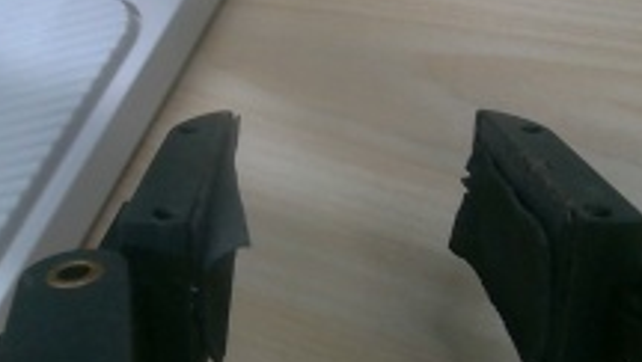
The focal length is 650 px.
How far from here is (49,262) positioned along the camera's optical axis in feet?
0.231

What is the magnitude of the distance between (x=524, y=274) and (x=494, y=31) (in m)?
0.089

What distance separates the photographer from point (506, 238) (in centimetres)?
8.9

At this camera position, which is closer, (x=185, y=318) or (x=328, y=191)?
(x=185, y=318)

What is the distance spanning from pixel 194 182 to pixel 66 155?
74 mm

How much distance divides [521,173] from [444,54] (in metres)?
0.077

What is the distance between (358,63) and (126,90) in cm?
5.7

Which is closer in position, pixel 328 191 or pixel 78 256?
pixel 78 256

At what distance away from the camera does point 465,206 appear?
0.105m

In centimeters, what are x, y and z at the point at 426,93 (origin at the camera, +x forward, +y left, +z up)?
(15.3, -2.5, 2.1)

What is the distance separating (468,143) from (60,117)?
3.62 inches

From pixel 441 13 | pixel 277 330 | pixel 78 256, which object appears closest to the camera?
pixel 78 256

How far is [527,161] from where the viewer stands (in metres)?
0.085

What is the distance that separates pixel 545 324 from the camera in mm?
79

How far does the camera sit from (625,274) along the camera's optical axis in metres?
0.075

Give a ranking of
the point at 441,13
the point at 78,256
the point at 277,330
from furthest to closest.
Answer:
the point at 441,13, the point at 277,330, the point at 78,256

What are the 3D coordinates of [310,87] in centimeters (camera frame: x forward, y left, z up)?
(16.0, 0.3, 2.4)

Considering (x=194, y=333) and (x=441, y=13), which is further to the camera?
(x=441, y=13)

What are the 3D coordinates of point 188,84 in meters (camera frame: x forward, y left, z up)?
(0.167, 0.035, 0.026)

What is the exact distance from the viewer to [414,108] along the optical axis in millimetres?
152

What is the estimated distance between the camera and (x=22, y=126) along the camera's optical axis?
14.4 centimetres

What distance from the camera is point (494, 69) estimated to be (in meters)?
0.152

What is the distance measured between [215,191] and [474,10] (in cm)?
10.2
